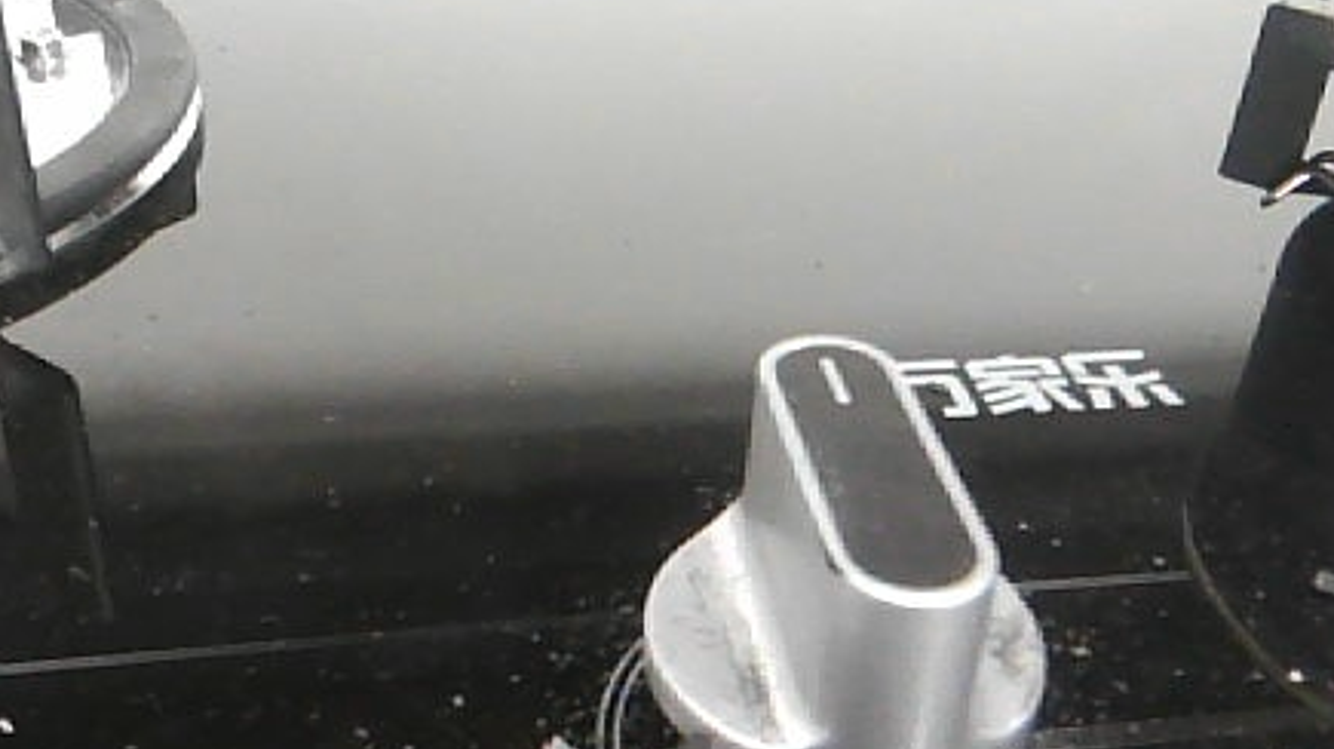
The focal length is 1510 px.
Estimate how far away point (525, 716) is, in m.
0.177
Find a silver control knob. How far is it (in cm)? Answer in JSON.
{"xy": [835, 633], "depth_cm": 13.8}
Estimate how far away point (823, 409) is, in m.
0.153
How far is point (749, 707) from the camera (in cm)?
14.9
